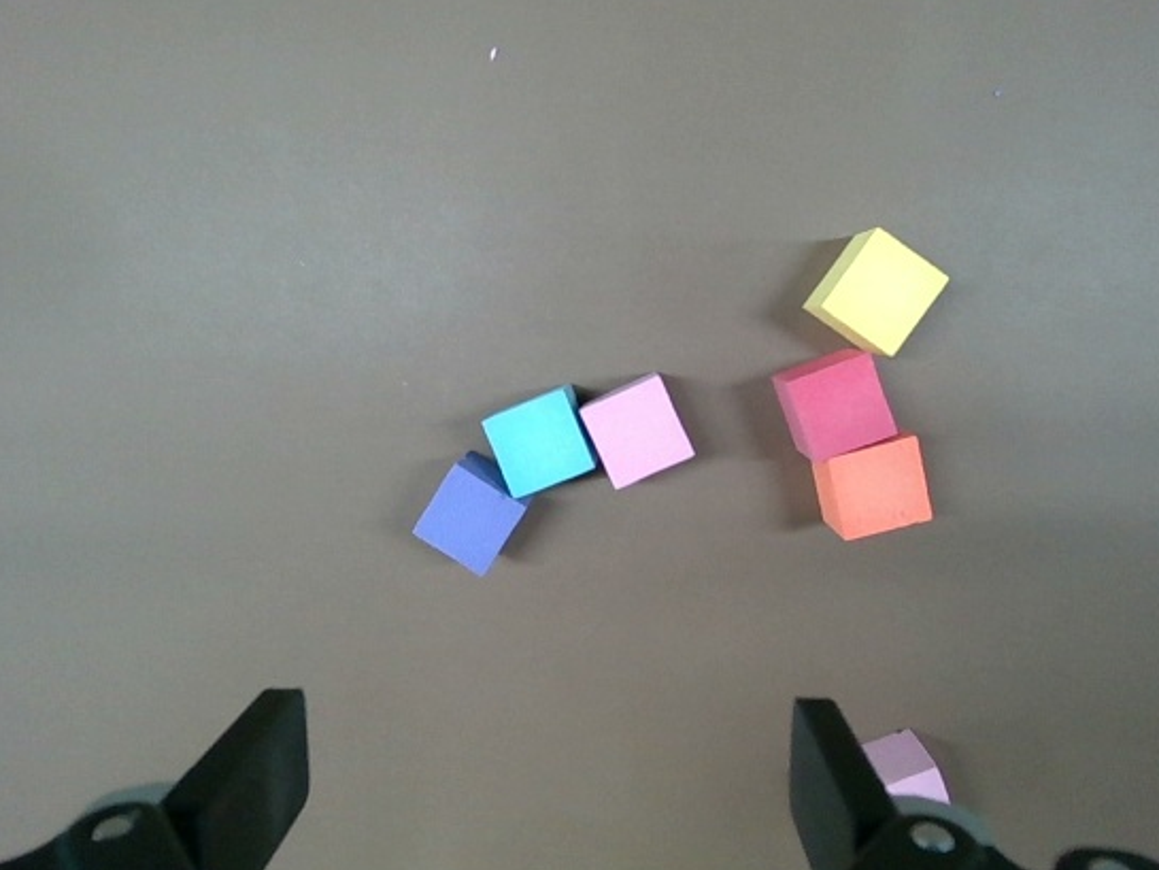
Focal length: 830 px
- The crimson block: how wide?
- 64 millimeters.
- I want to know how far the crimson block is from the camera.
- 555 millimeters.
